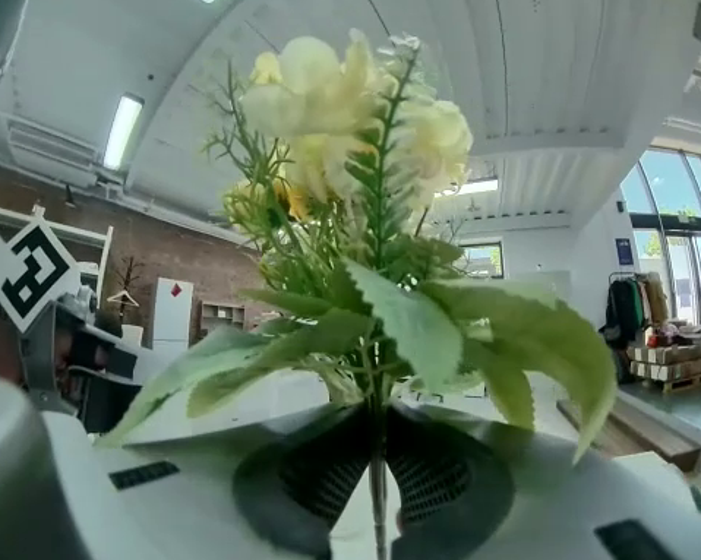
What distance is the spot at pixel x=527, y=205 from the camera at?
Its depth is about 267.9 cm.
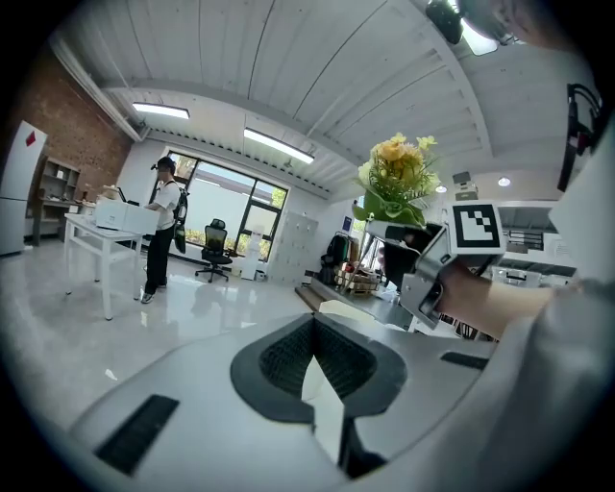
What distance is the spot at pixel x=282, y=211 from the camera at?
Its depth is about 392.5 cm.
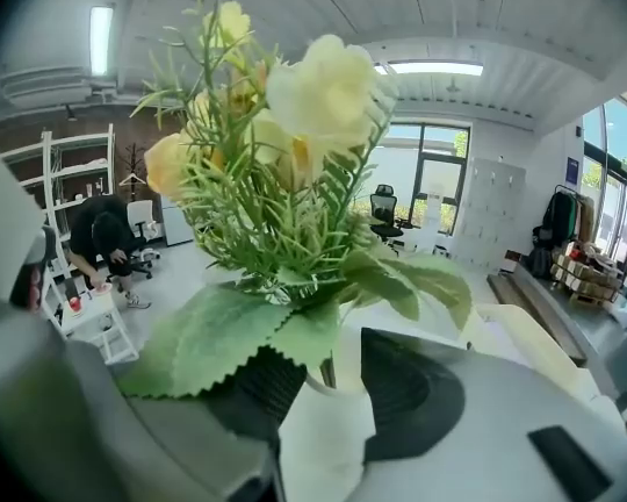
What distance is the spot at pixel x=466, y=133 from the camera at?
Its depth is about 216.3 cm.
